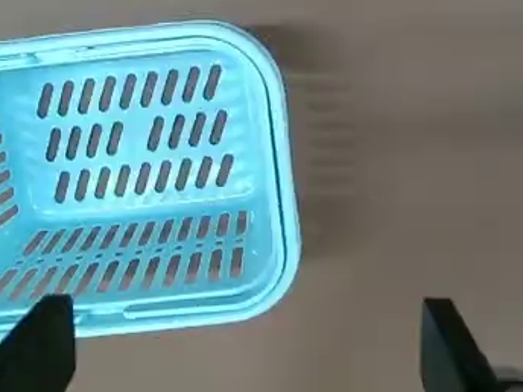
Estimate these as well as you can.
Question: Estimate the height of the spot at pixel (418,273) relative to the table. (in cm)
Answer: 0.0 cm

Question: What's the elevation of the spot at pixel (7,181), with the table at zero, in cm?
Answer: 2.8 cm

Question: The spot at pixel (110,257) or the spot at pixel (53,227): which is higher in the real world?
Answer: the spot at pixel (110,257)

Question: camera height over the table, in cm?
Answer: 59.9 cm

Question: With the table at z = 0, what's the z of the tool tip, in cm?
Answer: 45.8 cm

